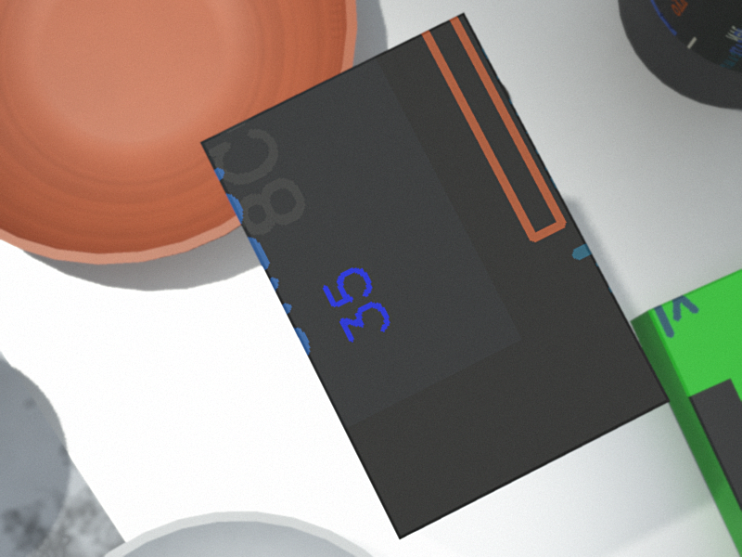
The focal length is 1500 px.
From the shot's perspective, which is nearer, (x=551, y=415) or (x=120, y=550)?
(x=551, y=415)

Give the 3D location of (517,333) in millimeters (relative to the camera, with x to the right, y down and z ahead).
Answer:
(30, 11, 308)

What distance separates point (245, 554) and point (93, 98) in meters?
0.151

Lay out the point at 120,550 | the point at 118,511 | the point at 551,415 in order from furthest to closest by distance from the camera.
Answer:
the point at 118,511 > the point at 120,550 > the point at 551,415

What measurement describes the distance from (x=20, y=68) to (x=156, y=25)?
1.77 inches

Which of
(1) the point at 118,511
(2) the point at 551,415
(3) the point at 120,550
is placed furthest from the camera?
(1) the point at 118,511

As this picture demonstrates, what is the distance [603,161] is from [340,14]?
0.096 metres

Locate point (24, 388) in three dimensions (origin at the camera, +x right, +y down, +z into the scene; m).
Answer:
(-0.108, 0.034, 0.467)

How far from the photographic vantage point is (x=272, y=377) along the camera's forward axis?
46.7 centimetres

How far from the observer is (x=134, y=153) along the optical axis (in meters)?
0.472

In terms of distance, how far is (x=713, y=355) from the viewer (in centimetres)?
43.5

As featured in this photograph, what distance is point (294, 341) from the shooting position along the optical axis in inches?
18.43

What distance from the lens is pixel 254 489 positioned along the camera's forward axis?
0.462 meters

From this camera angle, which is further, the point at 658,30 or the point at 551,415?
the point at 658,30

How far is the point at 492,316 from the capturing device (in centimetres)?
30.9

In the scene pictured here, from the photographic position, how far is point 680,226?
47.3 centimetres

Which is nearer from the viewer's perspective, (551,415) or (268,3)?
(551,415)

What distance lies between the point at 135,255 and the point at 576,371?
0.553ft

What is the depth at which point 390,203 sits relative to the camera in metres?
0.312

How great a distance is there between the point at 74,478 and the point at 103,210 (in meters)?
0.083

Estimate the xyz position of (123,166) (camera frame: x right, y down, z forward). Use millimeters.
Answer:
(-78, -35, 471)

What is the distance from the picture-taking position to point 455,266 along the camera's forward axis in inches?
12.21

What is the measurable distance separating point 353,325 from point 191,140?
0.180 metres
